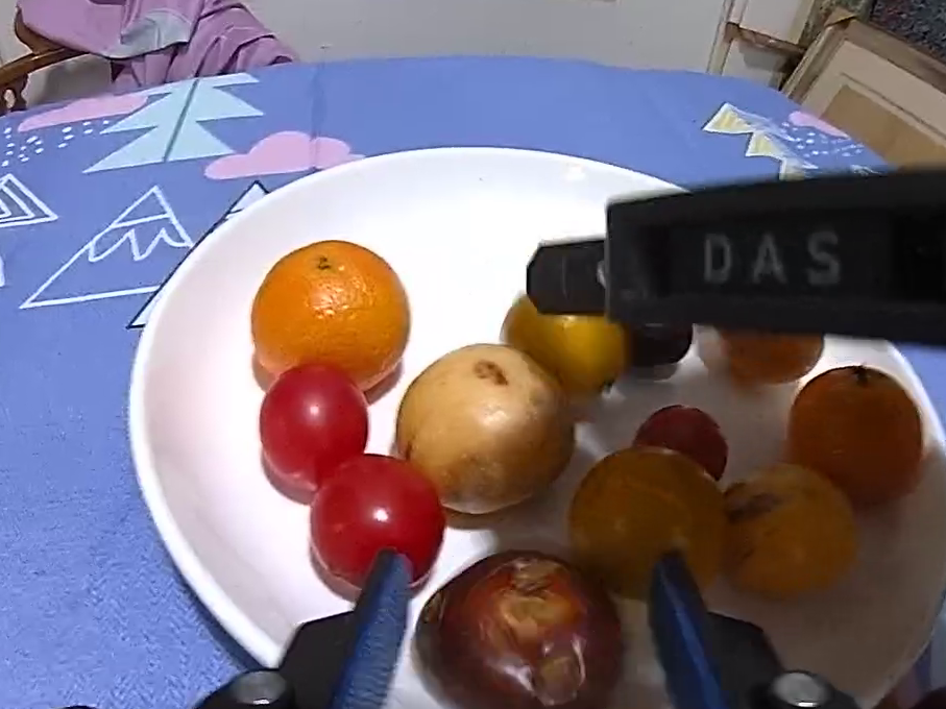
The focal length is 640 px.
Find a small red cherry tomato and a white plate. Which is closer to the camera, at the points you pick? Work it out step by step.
Small red cherry tomato: at (684, 431), depth ~ 17.0 cm
White plate: at (459, 223), depth ~ 25.3 cm
Depths: 17.0 < 25.3
Answer: small red cherry tomato
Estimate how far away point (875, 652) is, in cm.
13.0
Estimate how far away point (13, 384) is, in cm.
17.5
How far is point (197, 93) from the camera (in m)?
0.342
